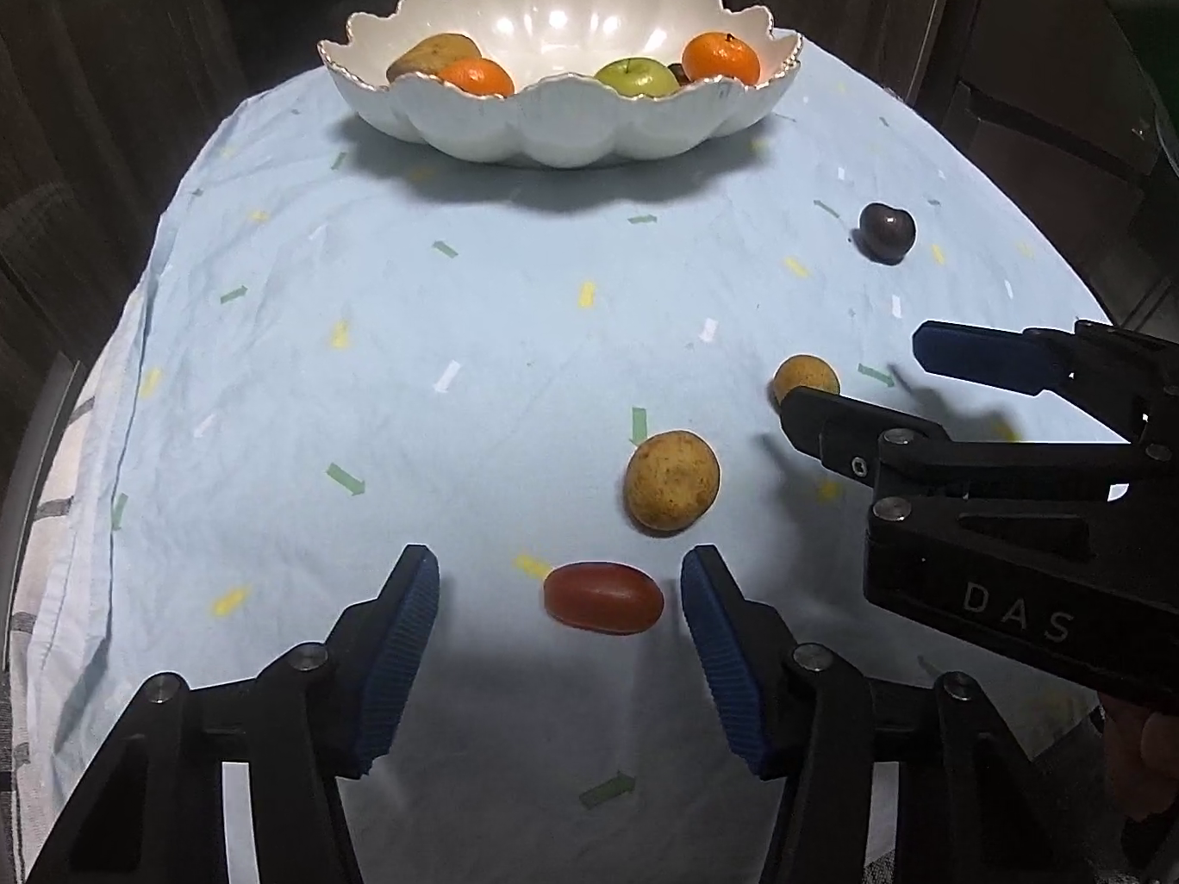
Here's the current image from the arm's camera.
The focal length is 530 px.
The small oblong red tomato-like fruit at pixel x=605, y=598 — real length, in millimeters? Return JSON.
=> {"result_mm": 31}
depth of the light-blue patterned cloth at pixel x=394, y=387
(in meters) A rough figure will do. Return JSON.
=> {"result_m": 0.18}
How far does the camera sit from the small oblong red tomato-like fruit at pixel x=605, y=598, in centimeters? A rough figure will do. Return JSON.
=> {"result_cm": 13}
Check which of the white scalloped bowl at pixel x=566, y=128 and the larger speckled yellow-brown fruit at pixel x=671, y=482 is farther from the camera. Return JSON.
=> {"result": "white scalloped bowl"}
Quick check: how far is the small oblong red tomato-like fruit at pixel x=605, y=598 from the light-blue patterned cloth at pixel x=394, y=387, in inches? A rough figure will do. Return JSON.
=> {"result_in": 4}
